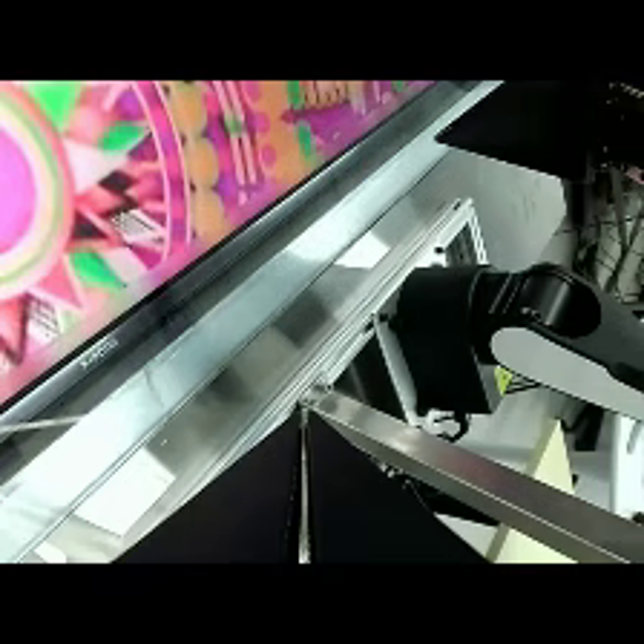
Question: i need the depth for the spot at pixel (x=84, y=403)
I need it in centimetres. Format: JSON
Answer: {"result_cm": 41.2}

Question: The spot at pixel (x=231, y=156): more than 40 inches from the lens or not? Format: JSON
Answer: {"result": false}

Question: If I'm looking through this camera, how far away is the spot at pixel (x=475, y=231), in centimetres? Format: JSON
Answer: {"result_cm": 78.5}

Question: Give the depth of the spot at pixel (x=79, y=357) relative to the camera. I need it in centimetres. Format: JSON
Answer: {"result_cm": 41.9}

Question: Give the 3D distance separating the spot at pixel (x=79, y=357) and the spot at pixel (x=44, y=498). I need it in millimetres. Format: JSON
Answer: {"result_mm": 85}

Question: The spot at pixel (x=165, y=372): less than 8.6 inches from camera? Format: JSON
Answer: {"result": false}

